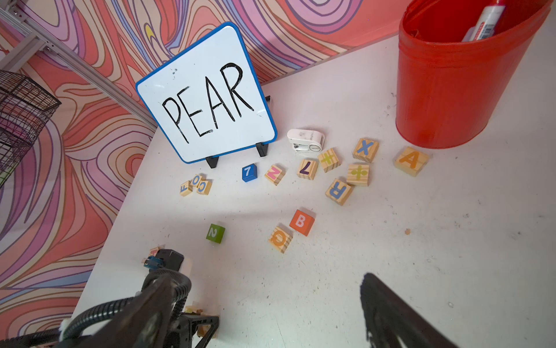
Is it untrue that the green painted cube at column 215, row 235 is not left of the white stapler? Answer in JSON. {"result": "yes"}
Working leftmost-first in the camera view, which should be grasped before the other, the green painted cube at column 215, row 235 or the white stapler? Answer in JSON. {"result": "the green painted cube"}
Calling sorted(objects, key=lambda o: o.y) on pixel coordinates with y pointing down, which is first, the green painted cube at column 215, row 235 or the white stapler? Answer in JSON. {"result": "the white stapler"}
